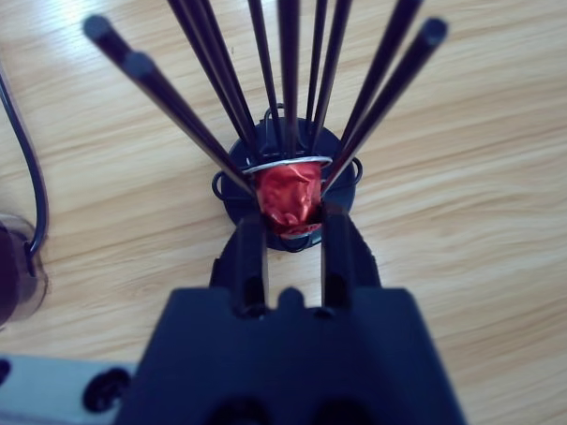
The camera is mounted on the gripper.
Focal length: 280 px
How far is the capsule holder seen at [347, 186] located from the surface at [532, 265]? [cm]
16.8 cm
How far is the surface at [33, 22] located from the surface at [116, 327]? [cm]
28.5 cm
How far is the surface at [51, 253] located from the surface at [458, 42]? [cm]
39.0 cm
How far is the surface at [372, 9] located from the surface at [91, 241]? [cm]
31.0 cm
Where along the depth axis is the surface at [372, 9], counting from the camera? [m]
0.245 m
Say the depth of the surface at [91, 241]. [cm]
23.3 cm
